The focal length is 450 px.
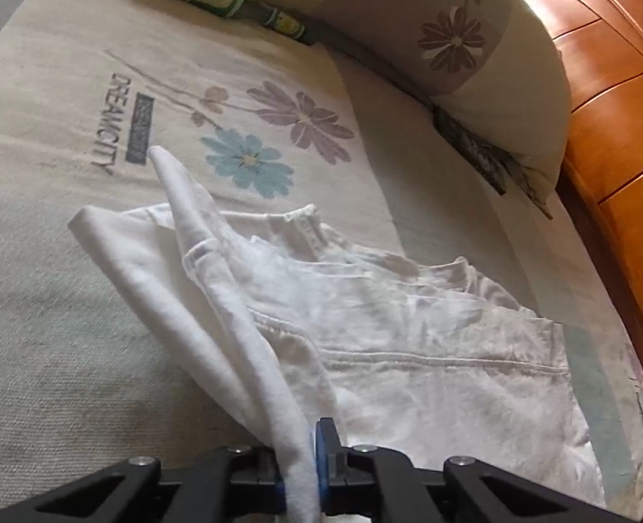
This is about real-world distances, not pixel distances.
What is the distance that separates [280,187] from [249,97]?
10.9 cm

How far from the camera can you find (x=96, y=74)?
0.270m

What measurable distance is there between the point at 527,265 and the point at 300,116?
363 millimetres

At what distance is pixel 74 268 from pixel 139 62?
0.204 m

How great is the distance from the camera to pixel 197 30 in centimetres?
39.0

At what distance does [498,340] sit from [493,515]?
0.317 meters

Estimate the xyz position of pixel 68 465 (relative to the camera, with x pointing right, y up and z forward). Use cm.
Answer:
(-9.7, -7.5, 13.8)

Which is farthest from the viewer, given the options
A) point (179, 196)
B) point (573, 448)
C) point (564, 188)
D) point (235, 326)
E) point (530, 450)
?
point (564, 188)

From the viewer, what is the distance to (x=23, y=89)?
0.221 metres

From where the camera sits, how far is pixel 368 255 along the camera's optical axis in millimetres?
332

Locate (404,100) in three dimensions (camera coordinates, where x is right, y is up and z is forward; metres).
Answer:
(0.119, 0.233, 0.607)

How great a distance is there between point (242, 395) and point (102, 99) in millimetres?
232

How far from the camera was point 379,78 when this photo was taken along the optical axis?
1.965 ft

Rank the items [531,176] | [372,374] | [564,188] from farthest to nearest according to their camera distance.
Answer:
[564,188], [531,176], [372,374]

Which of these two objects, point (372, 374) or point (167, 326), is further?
point (372, 374)

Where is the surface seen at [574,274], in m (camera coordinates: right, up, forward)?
(0.446, -0.010, 0.701)

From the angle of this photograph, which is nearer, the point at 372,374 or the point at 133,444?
the point at 133,444

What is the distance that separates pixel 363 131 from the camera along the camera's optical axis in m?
0.460

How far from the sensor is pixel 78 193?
210mm

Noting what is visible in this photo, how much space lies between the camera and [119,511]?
0.065 m

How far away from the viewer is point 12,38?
9.36 inches

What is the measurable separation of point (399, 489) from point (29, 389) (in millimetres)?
146

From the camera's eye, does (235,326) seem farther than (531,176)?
No
